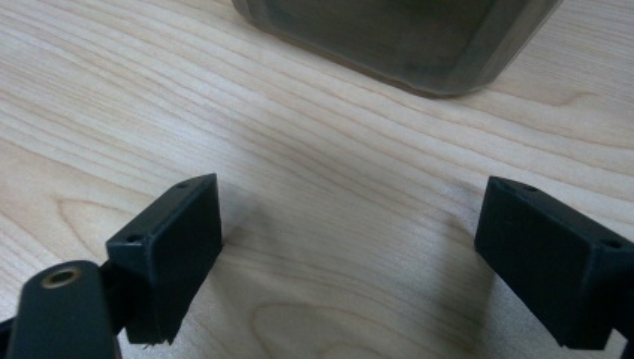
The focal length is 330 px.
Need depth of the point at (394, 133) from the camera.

Roughly 0.119 meters from the viewpoint.

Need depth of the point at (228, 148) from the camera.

Roughly 0.116 meters from the viewpoint.

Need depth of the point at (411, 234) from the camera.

Roughly 0.101 meters from the viewpoint.

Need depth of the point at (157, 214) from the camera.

Roughly 0.066 meters from the viewpoint.

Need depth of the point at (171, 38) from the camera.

Roughly 0.144 meters from the viewpoint.

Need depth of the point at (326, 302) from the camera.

Roughly 0.092 meters from the viewpoint.

